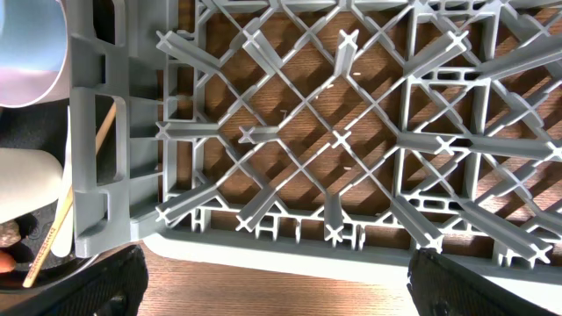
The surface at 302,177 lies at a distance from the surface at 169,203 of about 11.6cm.
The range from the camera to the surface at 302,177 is 25.5cm.
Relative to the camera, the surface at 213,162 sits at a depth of 26.7cm.
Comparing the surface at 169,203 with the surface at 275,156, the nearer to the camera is the surface at 169,203.
